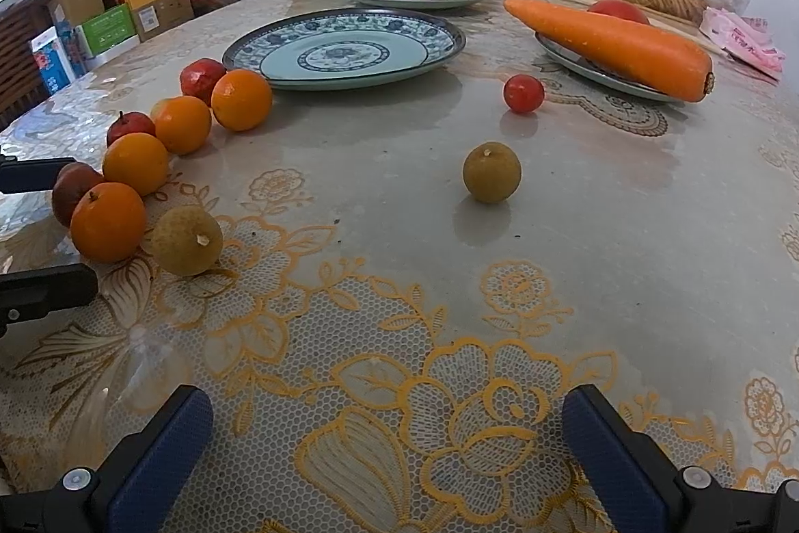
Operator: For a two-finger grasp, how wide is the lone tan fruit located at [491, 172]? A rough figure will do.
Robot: 24 mm.
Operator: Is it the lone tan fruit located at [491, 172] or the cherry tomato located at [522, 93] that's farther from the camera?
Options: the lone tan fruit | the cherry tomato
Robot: the cherry tomato
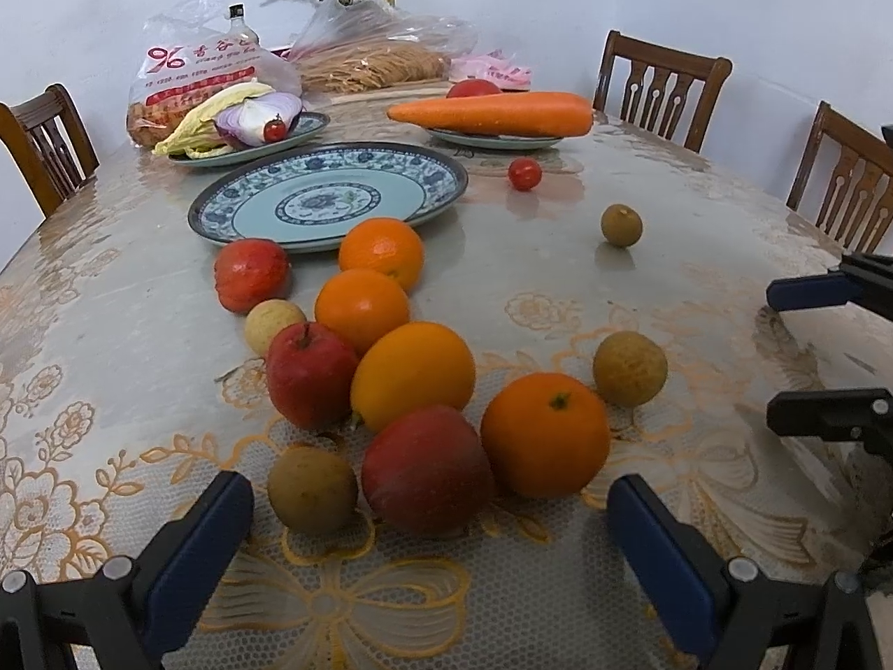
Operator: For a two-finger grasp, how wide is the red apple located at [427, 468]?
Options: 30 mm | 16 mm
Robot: 30 mm
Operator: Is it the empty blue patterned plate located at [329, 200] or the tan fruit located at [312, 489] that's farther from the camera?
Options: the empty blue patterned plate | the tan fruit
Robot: the empty blue patterned plate
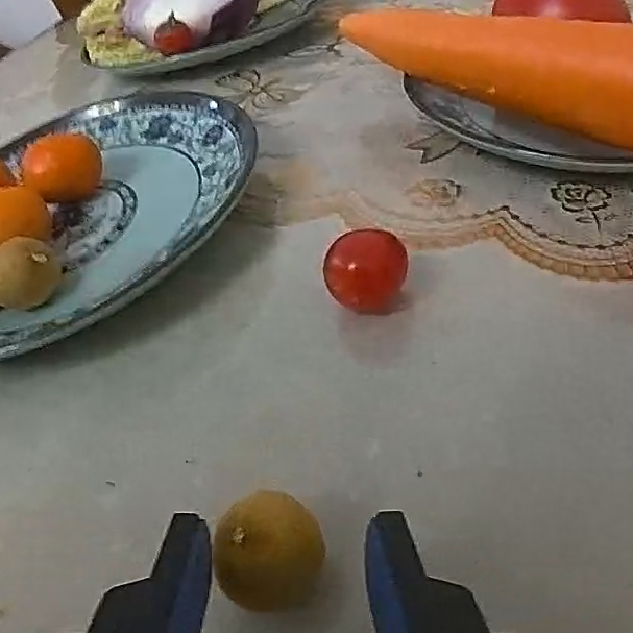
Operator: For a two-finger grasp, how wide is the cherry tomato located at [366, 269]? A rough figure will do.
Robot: 24 mm.
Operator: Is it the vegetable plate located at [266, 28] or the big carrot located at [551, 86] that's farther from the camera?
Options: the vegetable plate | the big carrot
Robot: the vegetable plate
